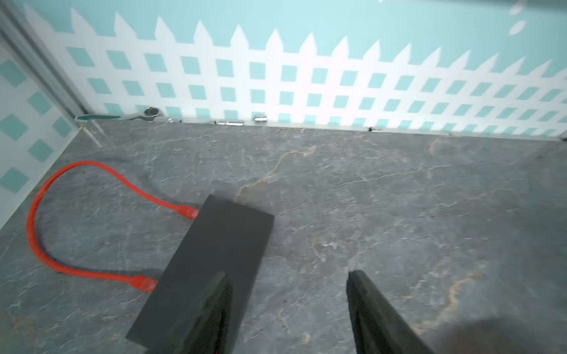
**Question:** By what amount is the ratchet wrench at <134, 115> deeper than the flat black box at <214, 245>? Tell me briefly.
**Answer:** Looks like 0.164 meters.

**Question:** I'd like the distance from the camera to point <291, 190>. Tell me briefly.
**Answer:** Close to 0.335 meters.

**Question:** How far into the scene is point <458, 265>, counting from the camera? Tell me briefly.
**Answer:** 0.288 meters from the camera.

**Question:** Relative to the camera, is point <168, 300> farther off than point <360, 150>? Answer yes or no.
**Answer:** no

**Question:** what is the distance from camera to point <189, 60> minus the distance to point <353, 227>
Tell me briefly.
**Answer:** 0.047 meters.

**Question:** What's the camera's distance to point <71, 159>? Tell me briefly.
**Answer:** Somewhere near 0.333 meters.

